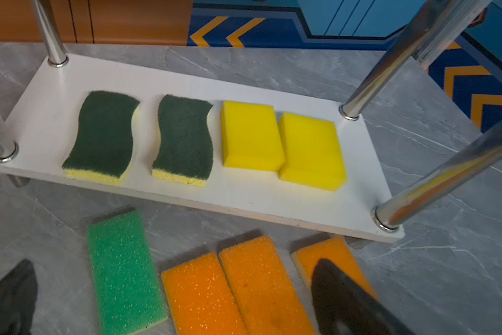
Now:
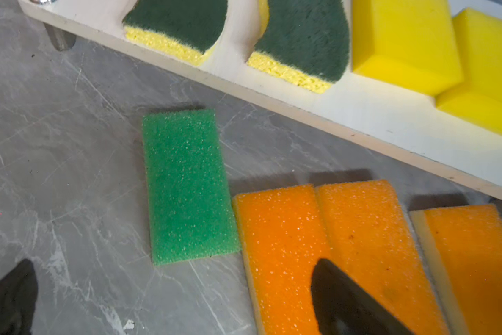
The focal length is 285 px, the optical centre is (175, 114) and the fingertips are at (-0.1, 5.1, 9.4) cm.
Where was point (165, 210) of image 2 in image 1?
[108, 298]
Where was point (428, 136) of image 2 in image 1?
[276, 200]
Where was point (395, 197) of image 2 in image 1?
[274, 247]
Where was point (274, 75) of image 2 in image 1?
[170, 180]
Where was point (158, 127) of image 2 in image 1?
[98, 233]
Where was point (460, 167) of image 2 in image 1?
[298, 217]
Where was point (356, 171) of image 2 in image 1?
[250, 232]
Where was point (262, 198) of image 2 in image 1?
[180, 271]
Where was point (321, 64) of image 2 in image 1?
[195, 169]
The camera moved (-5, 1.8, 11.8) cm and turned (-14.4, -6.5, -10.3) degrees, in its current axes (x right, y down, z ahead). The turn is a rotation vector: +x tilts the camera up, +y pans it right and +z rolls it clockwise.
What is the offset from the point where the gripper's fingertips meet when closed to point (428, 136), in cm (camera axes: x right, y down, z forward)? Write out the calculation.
Match in image 1: (276, 200)
Lens distortion: small
Corrected for the turn = (276, 200) rotated by (14.4, 6.5, 10.3) degrees = (297, 147)
Disparity in x = 297 - 428 = -131 px
Pixels from centre = 297 - 175 = 122 px
Depth = (focal length * move right - pixels from centre * move ahead) / disparity = (285 * (-5) - 122 * 11.8) / (-131) = (-1425 - 1439.6) / (-131) = -2864.6 / (-131) = 21.9 cm
Right of the camera = (x - centre x) * depth / focal length = (428 - 175) * 21.9 / 285 = 19.4 cm
Down from the camera = (y - centre y) * depth / focal length = (136 - 114) * 21.9 / 285 = 1.7 cm
Offset = (right, down, depth) - fingertips = (19.4, 1.7, 21.9) - (-0.1, 5.1, 9.4) = (19.5, -3.4, 12.5) cm
Between the fingers? no
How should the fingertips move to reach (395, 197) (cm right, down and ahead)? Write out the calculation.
Match in image 1: (274, 247)
Lens distortion: small
Corrected for the turn = (274, 247) rotated by (14.4, 6.5, 10.3) degrees = (283, 188)
Disparity in x = 283 - 395 = -112 px
Pixels from centre = 283 - 175 = 108 px
Depth = (focal length * move right - pixels from centre * move ahead) / disparity = (285 * (-5) - 108 * 11.8) / (-112) = (-1425 - 1274.4) / (-112) = -2699.4 / (-112) = 24.1 cm
Right of the camera ≈ 18.8 cm
Down from the camera ≈ 6.6 cm
Offset = (right, down, depth) - fingertips = (18.8, 6.6, 24.1) - (-0.1, 5.1, 9.4) = (18.9, 1.5, 14.7) cm
Between the fingers? no
